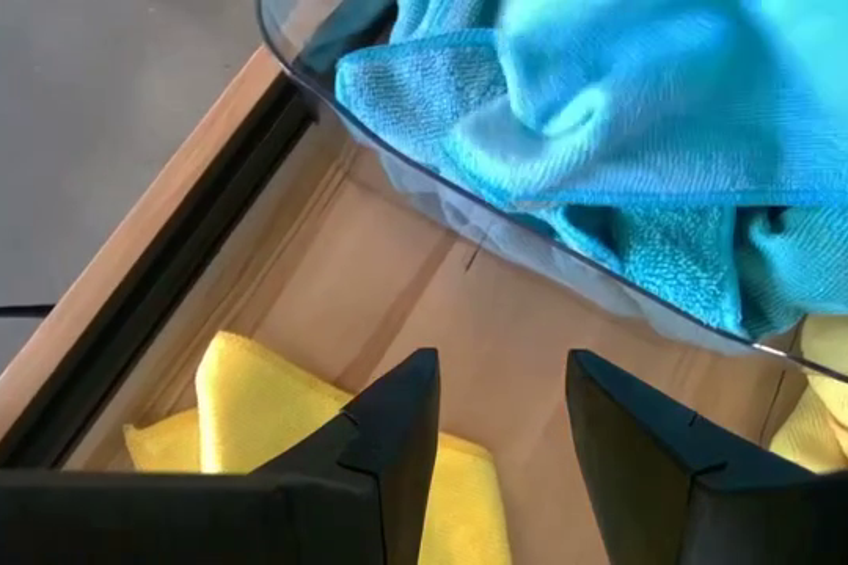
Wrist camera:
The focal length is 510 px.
<question>Trimming one side off the image so that the teal towel at (682, 151) stays in, which side goes, the right or left?
A) right
B) left</question>
<answer>B</answer>
<question>Where should a robot be, left or right of the teal towel at (682, 151), to pull it away from the side edge of the picture it's nearest?
A) right
B) left</question>
<answer>B</answer>
